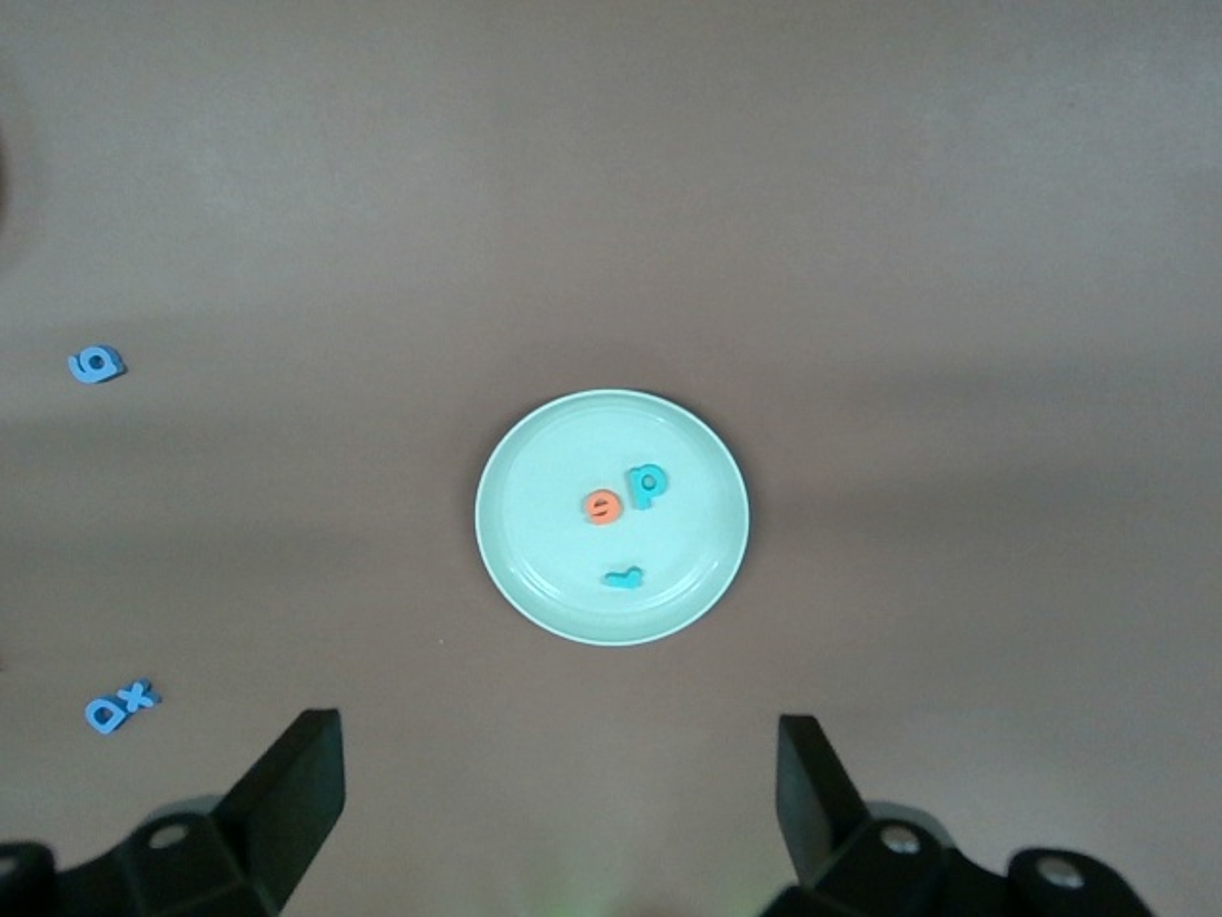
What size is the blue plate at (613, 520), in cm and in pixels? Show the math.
Real span ≈ 19.7 cm
Opposite edges: (476, 517), (747, 517)
Apparent span = 747 - 476 = 271 px
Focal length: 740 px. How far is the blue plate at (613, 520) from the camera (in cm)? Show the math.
Depth = focal length * real span / apparent span = 740 * 19.7 / 271 = 53.8 cm
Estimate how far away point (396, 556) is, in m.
0.578
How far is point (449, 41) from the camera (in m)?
0.474
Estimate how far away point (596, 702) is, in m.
0.607
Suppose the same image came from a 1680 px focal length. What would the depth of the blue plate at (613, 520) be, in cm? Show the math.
Depth = focal length * real span / apparent span = 1680 * 19.7 / 271 = 122.1 cm
